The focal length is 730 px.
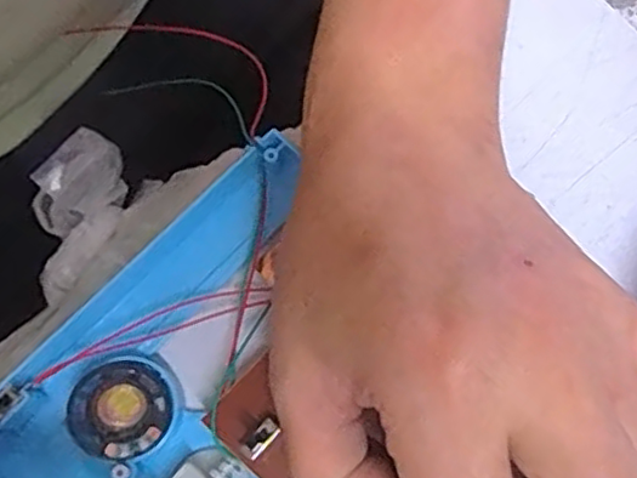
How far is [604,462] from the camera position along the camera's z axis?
0.140 metres

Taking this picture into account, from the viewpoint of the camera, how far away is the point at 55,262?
0.827 ft

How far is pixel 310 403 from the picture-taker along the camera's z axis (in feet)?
0.603

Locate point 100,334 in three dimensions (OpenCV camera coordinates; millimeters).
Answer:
(-66, 30, 238)

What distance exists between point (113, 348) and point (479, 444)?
130mm

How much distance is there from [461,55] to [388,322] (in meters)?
0.090

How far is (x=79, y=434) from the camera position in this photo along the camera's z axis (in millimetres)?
221

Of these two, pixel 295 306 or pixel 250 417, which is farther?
pixel 250 417

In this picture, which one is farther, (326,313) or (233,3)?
(233,3)

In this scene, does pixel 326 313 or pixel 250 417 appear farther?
pixel 250 417

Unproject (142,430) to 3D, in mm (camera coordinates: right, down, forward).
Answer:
(-50, 56, 223)

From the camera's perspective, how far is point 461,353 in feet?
0.475

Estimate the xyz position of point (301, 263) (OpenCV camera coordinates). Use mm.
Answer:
(-4, 6, 183)

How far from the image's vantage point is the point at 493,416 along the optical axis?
5.71 inches

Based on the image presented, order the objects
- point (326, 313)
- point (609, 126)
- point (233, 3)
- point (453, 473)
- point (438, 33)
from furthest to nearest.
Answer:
point (233, 3)
point (609, 126)
point (438, 33)
point (326, 313)
point (453, 473)

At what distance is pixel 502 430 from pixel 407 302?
33 mm

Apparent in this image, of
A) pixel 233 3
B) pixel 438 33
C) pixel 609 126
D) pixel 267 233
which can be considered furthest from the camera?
pixel 233 3

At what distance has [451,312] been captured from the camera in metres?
0.151

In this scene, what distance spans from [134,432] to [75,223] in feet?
0.249

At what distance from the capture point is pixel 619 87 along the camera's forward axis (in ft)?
0.919

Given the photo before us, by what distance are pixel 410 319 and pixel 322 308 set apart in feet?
0.094

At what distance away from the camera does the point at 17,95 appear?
0.300m

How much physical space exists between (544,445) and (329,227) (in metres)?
0.071
